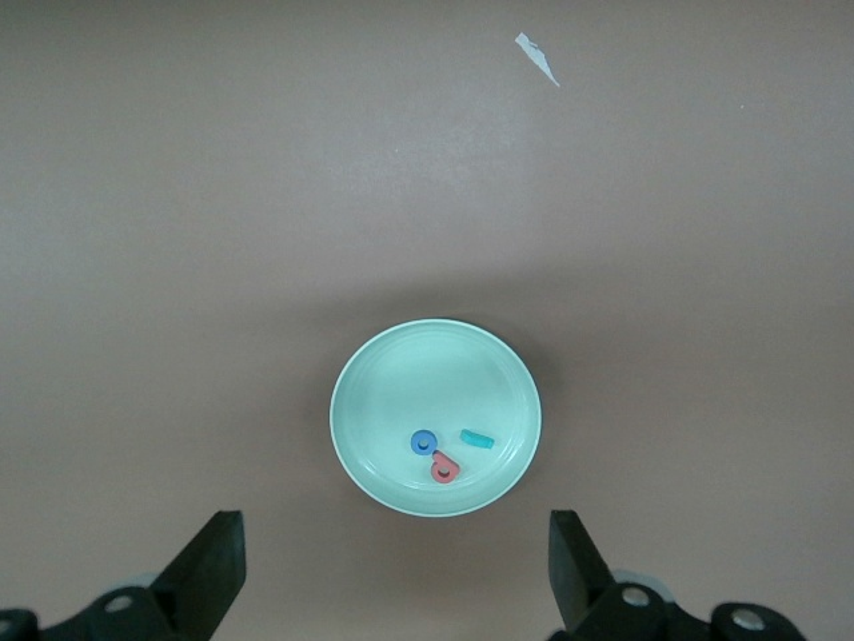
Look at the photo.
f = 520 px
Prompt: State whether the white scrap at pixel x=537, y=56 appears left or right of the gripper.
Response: right

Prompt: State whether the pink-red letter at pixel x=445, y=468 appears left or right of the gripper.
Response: right

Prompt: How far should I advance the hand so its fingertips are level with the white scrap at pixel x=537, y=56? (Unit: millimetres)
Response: approx. 301 mm

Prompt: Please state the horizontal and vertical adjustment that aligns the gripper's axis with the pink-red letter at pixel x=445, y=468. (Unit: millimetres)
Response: 23 mm right; 108 mm down

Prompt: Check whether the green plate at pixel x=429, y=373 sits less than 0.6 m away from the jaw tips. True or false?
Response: true

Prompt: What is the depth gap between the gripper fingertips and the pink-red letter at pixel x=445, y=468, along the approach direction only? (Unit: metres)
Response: approx. 0.339 m

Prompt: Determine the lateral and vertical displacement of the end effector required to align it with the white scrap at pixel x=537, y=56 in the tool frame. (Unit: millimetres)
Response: 101 mm right; 268 mm up

